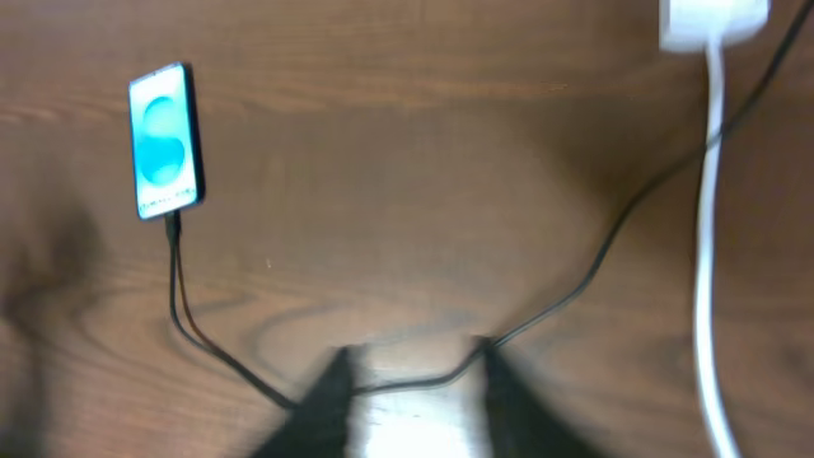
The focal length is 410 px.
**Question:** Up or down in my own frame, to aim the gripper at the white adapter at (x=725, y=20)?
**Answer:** up

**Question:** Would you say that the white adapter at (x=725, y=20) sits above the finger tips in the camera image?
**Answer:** yes

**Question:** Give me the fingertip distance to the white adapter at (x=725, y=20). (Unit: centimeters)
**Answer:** 35.5

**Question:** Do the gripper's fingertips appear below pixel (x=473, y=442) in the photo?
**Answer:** no

